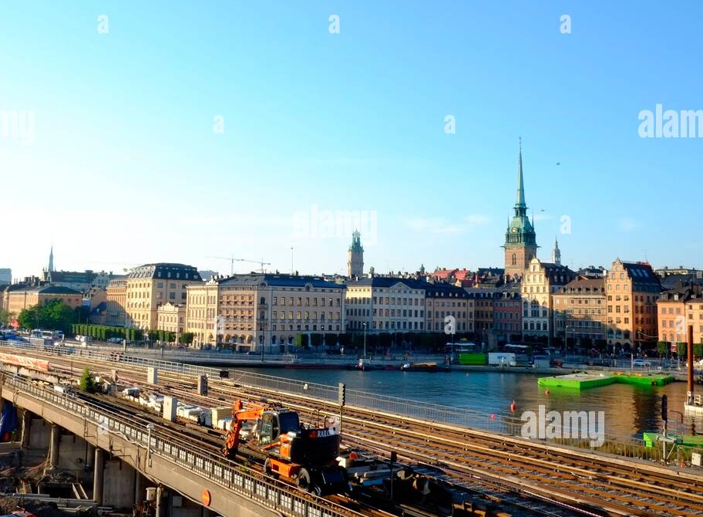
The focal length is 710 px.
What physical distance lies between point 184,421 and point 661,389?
55827 millimetres

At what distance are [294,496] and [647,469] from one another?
12.2 metres

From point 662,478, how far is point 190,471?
13254 millimetres

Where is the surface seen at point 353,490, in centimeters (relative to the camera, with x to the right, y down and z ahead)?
(4, 535, 1625)

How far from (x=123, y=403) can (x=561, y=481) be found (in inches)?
927

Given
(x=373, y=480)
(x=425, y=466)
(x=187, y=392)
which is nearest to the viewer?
(x=373, y=480)

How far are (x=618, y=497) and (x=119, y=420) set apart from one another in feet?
58.7

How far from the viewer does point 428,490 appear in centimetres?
1633

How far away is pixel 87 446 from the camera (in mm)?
36456

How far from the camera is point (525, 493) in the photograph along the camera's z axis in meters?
17.9

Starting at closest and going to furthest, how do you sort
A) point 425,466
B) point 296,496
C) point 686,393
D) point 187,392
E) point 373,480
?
point 296,496
point 373,480
point 425,466
point 187,392
point 686,393

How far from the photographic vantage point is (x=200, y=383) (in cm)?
4080

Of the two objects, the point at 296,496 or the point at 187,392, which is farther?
the point at 187,392

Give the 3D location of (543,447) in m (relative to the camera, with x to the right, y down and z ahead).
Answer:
(6.67, 6.61, 24.74)

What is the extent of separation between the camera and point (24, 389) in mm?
39358

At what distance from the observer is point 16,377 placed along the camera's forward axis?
44.7 m

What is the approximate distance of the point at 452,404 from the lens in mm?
54614

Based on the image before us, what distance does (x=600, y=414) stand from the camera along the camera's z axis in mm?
49933

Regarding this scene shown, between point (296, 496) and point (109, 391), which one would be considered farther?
point (109, 391)

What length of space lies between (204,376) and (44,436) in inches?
398

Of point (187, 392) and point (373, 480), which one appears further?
point (187, 392)

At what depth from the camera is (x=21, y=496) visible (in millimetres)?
26424

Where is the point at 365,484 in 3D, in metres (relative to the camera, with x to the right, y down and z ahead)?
(0.34, 5.42, 16.94)
